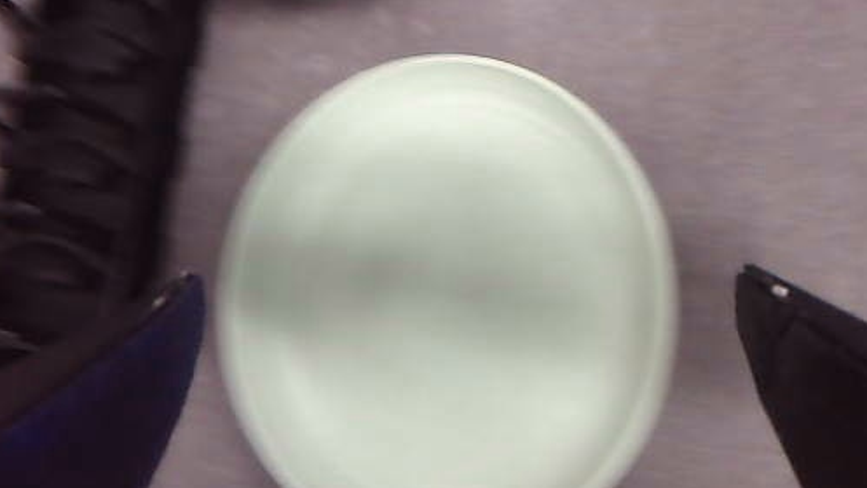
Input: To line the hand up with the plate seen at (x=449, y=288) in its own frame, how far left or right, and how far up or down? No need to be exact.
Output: 1 cm to the left; 11 cm down.
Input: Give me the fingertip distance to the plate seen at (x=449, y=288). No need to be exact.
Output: Approx. 22 cm.
